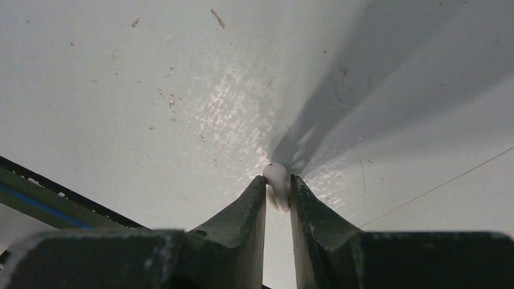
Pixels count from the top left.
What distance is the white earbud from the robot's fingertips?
0.4 centimeters
